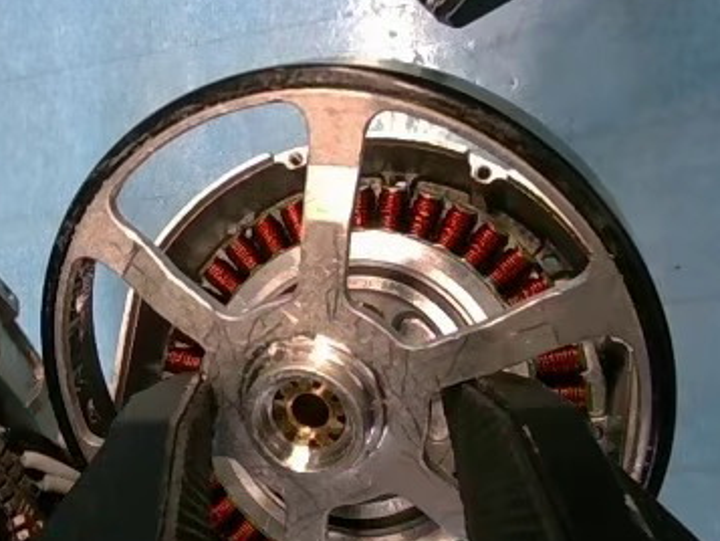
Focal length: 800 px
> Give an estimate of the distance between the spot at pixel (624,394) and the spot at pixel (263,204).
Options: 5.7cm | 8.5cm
5.7cm
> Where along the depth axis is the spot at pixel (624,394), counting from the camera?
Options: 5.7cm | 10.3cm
10.3cm
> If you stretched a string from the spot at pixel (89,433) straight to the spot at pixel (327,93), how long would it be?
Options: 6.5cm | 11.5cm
6.5cm
